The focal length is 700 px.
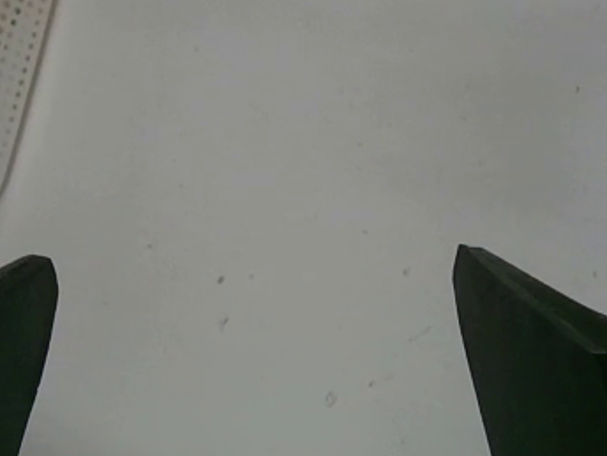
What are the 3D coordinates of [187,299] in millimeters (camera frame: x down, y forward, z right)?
(47, 465, -77)

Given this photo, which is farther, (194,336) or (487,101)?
(194,336)

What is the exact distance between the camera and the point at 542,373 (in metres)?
0.10

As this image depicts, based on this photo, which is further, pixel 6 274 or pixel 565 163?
pixel 565 163

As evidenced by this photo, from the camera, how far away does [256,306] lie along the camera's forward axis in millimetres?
434

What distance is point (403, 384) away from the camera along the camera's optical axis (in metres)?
0.38

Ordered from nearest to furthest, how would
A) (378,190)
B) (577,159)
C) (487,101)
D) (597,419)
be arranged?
(597,419) → (577,159) → (487,101) → (378,190)

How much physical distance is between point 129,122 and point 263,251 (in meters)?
0.17

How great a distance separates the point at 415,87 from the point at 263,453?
22.9 cm

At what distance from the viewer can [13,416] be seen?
125 mm

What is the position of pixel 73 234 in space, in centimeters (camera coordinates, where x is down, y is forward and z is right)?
(0.5, 53.8, -17.9)

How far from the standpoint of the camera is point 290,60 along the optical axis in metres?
0.46

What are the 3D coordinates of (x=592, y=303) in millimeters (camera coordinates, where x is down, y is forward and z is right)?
(35, 334, 135)

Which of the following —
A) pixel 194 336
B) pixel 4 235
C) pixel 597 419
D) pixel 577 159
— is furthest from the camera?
pixel 4 235

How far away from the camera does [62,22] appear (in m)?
0.60

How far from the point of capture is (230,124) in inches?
18.59

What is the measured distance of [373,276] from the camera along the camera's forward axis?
39.6 centimetres

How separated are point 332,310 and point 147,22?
285 millimetres

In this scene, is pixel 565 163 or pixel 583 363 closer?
pixel 583 363

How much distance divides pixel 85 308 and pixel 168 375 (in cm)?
9.8

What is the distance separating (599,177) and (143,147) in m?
0.32

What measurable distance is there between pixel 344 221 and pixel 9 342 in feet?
0.98

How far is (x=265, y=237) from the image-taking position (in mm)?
440
